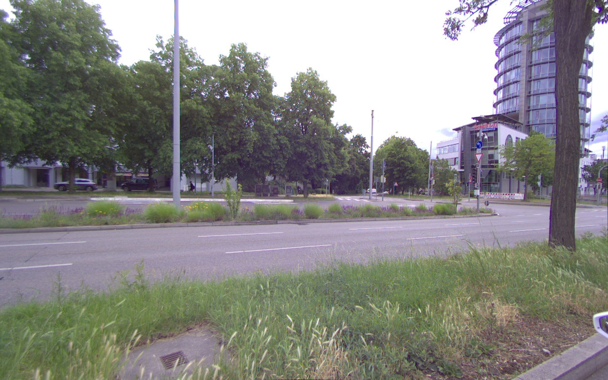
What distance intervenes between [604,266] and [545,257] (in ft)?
3.21

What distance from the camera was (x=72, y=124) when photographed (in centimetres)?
2345

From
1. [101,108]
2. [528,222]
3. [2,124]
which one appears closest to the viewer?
[528,222]

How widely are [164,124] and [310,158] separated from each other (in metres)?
15.6

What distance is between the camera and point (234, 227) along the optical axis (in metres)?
12.2

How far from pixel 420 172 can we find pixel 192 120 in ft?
147

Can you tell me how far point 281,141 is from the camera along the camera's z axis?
1311 inches

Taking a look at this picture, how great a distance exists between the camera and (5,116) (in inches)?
731

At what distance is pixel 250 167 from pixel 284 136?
16.0ft

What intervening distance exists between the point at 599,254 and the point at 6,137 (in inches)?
1102

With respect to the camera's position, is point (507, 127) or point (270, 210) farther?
point (507, 127)

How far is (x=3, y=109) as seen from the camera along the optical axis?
18.5m

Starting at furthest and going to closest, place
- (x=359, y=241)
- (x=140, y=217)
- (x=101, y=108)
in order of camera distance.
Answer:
(x=101, y=108), (x=140, y=217), (x=359, y=241)

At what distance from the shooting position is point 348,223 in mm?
14428

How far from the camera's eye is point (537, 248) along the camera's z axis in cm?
583

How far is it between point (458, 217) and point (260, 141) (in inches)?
902

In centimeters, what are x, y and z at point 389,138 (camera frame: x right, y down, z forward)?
(1841, -1151, 6898)

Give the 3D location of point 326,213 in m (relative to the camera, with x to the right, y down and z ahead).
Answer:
(1.04, 1.11, 16.59)

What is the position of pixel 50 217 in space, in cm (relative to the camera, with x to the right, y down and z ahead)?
(-906, 86, 1103)

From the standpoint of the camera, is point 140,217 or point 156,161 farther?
point 156,161

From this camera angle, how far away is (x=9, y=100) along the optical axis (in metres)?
19.0

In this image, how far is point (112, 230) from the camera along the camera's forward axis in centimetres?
1084

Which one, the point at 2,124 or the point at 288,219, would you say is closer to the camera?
the point at 288,219
